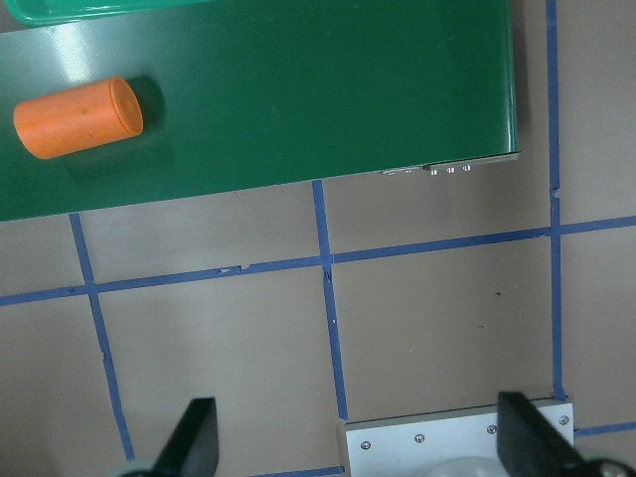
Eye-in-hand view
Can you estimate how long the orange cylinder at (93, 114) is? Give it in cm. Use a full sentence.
At full length, the orange cylinder at (93, 114) measures close to 9.2 cm.
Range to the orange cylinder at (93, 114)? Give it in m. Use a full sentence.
Along the camera's viewing axis, the orange cylinder at (93, 114) is 0.352 m out.
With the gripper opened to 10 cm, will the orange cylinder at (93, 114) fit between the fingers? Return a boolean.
true
